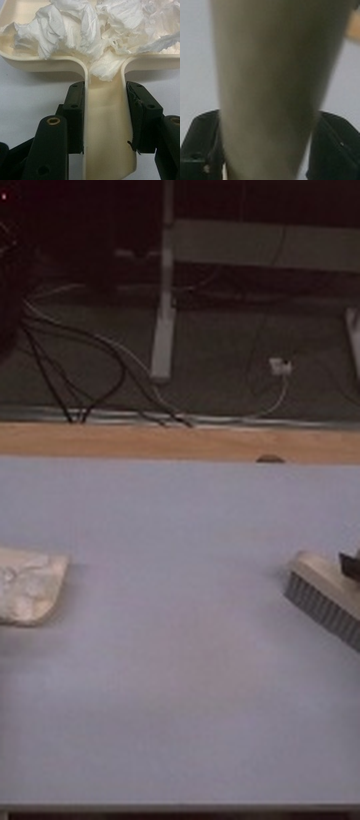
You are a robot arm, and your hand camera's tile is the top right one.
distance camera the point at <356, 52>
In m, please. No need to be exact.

0.37

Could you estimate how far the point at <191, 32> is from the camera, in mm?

385

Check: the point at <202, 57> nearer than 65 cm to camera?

yes

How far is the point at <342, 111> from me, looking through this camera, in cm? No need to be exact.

30

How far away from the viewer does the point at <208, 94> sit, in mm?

308

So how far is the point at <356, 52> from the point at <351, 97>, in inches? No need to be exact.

3

